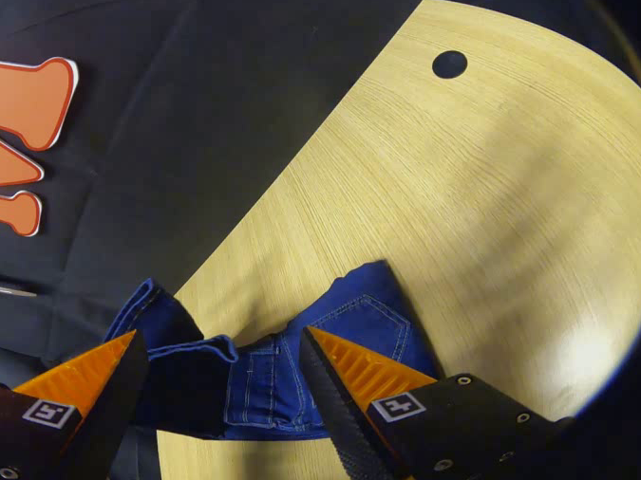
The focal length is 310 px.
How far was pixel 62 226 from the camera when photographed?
390 millimetres

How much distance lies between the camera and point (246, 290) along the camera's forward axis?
21.70 inches

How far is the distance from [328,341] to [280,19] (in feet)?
1.411

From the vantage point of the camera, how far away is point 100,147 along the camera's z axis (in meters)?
0.327

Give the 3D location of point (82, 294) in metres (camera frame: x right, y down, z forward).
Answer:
(-0.545, 0.170, 0.554)

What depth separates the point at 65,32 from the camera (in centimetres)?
17.9

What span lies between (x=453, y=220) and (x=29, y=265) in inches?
28.74

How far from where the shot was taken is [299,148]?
21.30 inches

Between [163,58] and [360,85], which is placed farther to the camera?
[360,85]

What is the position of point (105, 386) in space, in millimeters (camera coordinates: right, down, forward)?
(-68, 64, 77)

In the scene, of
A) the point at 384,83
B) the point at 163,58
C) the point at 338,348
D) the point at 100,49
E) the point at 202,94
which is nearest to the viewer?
the point at 338,348

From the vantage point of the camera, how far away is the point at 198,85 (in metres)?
0.338

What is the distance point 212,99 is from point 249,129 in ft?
0.296

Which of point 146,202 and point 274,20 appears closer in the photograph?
point 274,20

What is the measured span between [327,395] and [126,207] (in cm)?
48.5

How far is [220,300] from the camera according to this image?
1.955 feet

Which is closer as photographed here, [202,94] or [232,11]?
[232,11]

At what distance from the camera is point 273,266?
520mm

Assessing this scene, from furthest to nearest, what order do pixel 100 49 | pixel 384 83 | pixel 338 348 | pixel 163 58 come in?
pixel 384 83, pixel 163 58, pixel 100 49, pixel 338 348

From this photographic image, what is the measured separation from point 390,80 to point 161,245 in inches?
21.99

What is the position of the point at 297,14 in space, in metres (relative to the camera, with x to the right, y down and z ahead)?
(0.002, -0.349, 0.320)

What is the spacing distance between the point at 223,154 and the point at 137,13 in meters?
0.283

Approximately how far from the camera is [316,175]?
514mm
